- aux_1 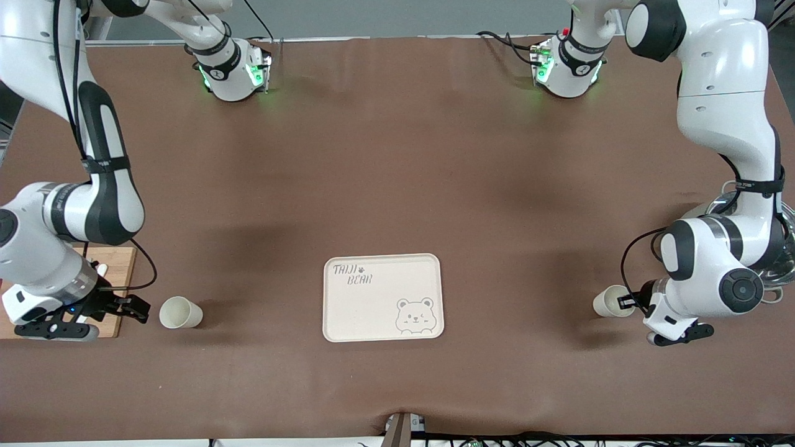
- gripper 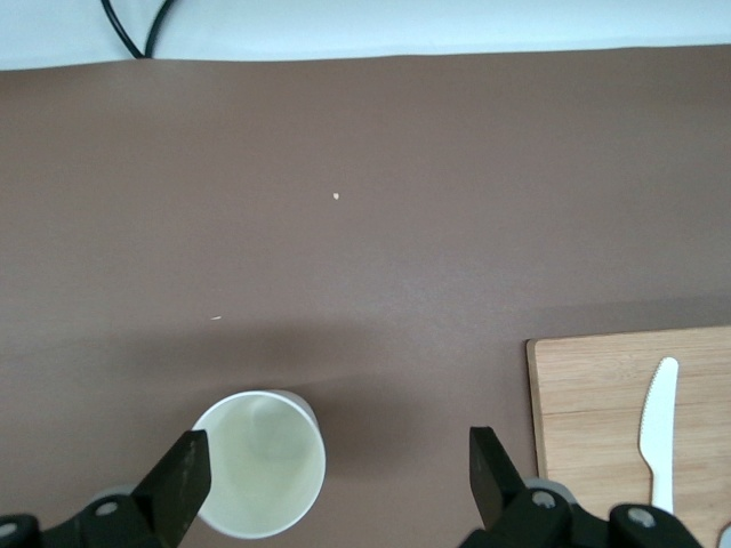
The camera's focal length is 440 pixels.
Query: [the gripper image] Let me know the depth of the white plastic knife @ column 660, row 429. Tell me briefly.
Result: Roughly 31.1 cm from the viewpoint.
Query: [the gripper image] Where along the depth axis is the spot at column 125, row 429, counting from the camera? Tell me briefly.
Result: Depth: 31.2 cm.
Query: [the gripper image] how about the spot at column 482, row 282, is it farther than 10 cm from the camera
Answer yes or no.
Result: yes
